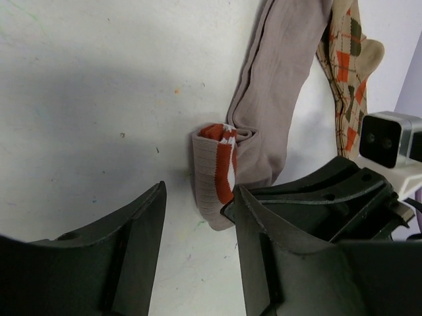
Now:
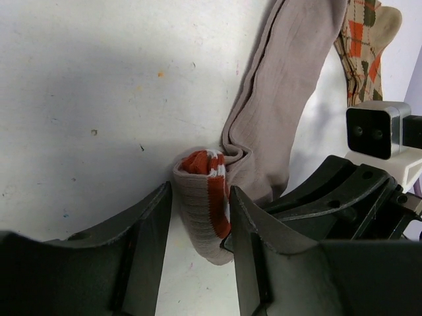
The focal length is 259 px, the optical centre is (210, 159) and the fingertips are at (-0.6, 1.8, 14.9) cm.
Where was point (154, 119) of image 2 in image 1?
[169, 127]
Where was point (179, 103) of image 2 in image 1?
[190, 115]
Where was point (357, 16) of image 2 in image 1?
[344, 48]
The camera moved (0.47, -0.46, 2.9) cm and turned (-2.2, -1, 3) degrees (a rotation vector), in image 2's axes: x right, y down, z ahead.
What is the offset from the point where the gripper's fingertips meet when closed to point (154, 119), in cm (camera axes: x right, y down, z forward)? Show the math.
Match in image 1: (169, 127)
Lens distortion: small
Corrected for the turn = (169, 127) rotated by (2.2, 1, -3) degrees = (172, 119)
Parallax in x = 172 − 154 = 18 px
Pixels from centre = 172 − 210 = -38 px
Depth = (focal length × move right − pixels from centre × move ahead) ÷ parallax = (259 × 0.47 − (-38) × 2.9) ÷ 18 = (121.73 − (-110.2)) ÷ 18 = 231.93 ÷ 18 = 12.9 cm
Right of the camera = (x − centre x) × depth ÷ focal length = (154 − 210) × 12.9 ÷ 259 = -2.8 cm
Down from the camera = (y − centre y) × depth ÷ focal length = (119 − 159) × 12.9 ÷ 259 = -2.0 cm
From the fingertips = (right, down, depth) − fingertips = (-2.8, -2.0, 12.9) − (-0.6, 1.8, 14.9) = (-2.2, -3.8, -2.0) cm
Would the fingertips close on that exact spot? no
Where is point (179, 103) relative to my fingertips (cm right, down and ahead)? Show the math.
Match in image 1: (190, 115)
Lens distortion: small
Corrected for the turn = (190, 115) rotated by (2.2, 1, -3) degrees = (192, 106)
Parallax in x = 192 − 179 = 13 px
Pixels from centre = 192 − 210 = -18 px
Depth = (focal length × move right − pixels from centre × move ahead) ÷ parallax = (259 × 0.47 − (-18) × 2.9) ÷ 13 = (121.73 − (-52.2)) ÷ 13 = 173.93 ÷ 13 = 13.4 cm
Right of the camera = (x − centre x) × depth ÷ focal length = (179 − 210) × 13.4 ÷ 259 = -1.6 cm
Down from the camera = (y − centre y) × depth ÷ focal length = (103 − 159) × 13.4 ÷ 259 = -2.9 cm
From the fingertips = (right, down, depth) − fingertips = (-1.6, -2.9, 13.4) − (-0.6, 1.8, 14.9) = (-1.0, -4.7, -1.5) cm
Would the fingertips close on that exact spot? no
